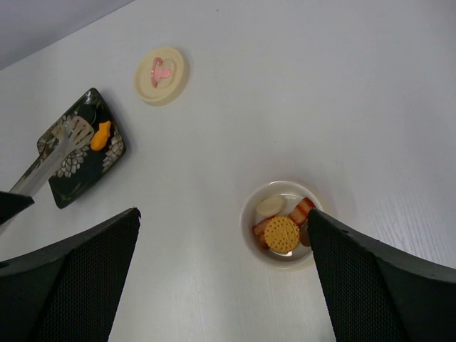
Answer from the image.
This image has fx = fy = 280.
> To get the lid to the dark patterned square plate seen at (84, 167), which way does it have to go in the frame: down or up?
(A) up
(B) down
(B) down
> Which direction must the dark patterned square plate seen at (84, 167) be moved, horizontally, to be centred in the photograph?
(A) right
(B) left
(A) right
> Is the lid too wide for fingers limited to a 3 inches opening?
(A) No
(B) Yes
(B) Yes
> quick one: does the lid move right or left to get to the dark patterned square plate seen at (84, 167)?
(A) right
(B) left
(B) left
